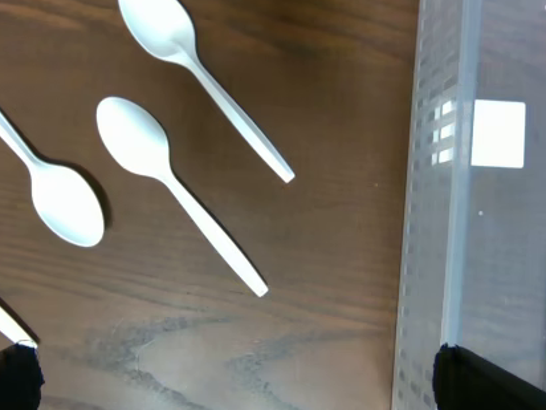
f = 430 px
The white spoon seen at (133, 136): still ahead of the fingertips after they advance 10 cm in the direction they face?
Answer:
yes
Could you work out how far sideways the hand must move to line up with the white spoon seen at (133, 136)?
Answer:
left: 6.6 cm
